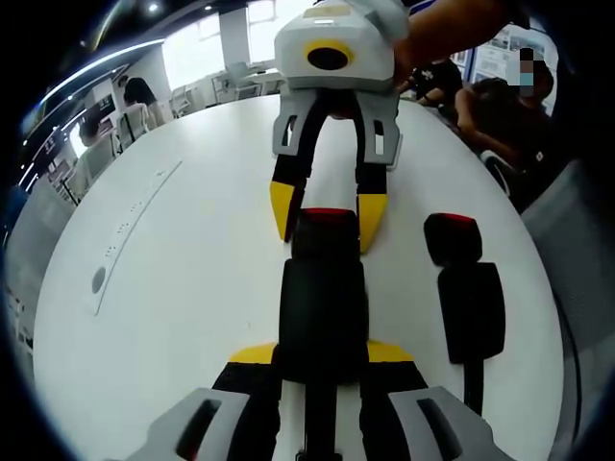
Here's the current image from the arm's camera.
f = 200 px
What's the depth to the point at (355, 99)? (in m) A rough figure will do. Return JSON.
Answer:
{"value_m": 0.12}
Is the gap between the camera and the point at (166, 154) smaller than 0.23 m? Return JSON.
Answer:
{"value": false}
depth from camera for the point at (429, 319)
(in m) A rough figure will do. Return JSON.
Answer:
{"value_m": 0.13}
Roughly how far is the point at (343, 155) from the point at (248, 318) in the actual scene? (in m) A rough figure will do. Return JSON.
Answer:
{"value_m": 0.23}
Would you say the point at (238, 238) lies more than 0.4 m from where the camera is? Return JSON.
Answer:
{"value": false}
